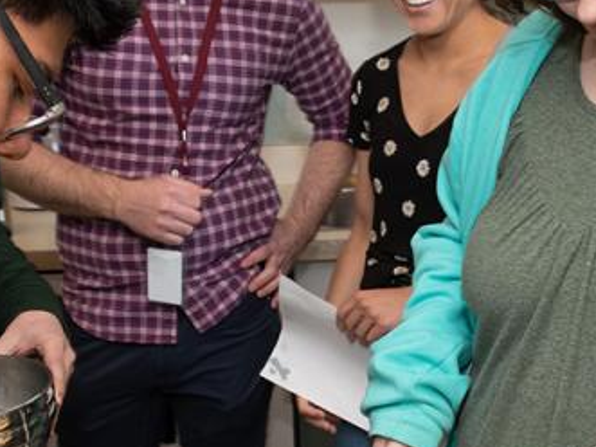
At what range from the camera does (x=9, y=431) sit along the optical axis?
1324mm

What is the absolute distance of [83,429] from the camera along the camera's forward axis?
2186 millimetres

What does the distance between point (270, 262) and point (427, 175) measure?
40 centimetres

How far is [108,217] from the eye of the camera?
209 cm

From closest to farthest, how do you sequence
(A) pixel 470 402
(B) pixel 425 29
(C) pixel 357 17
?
1. (A) pixel 470 402
2. (B) pixel 425 29
3. (C) pixel 357 17

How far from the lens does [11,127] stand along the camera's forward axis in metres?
0.84

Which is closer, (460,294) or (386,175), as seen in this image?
(460,294)

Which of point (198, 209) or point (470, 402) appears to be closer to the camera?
point (470, 402)

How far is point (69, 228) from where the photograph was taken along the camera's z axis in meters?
2.18

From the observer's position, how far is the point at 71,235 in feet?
7.15

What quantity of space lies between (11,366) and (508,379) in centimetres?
66

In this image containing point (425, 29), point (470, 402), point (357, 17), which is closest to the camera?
point (470, 402)

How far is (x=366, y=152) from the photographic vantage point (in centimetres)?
220

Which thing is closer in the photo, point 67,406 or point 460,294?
point 460,294

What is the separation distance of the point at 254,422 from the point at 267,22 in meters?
0.78

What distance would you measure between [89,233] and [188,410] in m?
0.39

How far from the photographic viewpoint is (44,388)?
4.69 feet

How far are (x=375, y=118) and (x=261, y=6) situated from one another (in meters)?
0.30

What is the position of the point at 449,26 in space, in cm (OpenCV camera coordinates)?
(27, -34, 202)

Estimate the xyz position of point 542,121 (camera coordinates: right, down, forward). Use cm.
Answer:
(28, -11, 128)

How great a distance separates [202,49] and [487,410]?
1079 millimetres

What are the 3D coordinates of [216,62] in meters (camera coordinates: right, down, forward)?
(-0.14, -0.29, 2.12)

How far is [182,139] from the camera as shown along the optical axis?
2.12 meters
